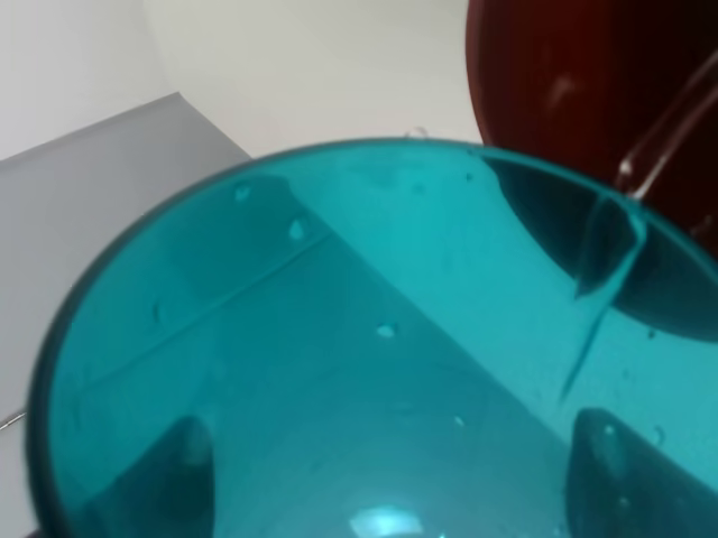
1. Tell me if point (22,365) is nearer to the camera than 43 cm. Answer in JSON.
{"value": false}
